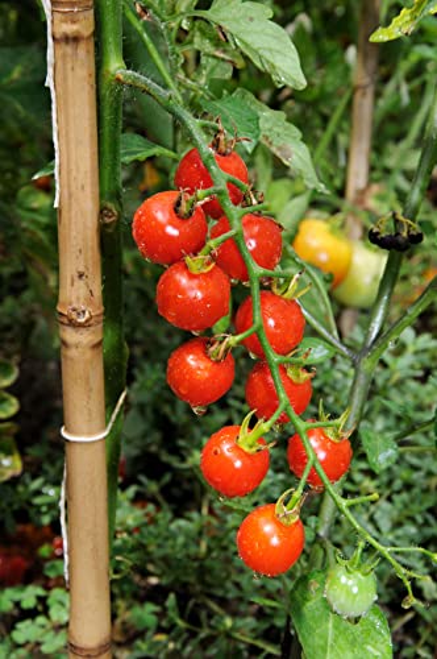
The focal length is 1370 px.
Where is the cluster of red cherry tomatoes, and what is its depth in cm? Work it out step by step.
Location: (212, 355)
Edge pixels: (184, 157), (287, 568)
Size in the image = √((287 − 184)² + (568 − 157)²) = 424 px
Real size ≈ 15.8 cm
Depth = focal length × real size ÷ size in the image = 1370 × 15.8 ÷ 424 = 51.1 cm
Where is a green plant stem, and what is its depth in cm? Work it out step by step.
Location: (258, 319)
Edge pixels: (136, 74), (412, 600)
Size in the image = √((412 − 136)² + (600 − 74)²) = 594 px
Real size ≈ 22.2 cm
Depth = focal length × real size ÷ size in the image = 1370 × 22.2 ÷ 594 = 51.2 cm
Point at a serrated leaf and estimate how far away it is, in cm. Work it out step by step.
Location: (283, 140)
Edge pixels: (240, 88), (323, 191)
Size in the image = √((323 − 240)² + (191 − 88)²) = 132 px
Real size ≈ 5.9 cm
Depth = focal length × real size ÷ size in the image = 1370 × 5.9 ÷ 132 = 61.2 cm
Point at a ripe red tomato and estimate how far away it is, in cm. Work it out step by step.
Location: (167, 229)
Edge pixels: (133, 218), (204, 243)
Size in the image = √((204 − 133)² + (243 − 218)²) = 75 px
Real size ≈ 2.8 cm
Depth = focal length × real size ÷ size in the image = 1370 × 2.8 ÷ 75 = 51.1 cm
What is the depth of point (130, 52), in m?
0.648
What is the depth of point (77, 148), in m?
0.528
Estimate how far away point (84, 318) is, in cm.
54.9
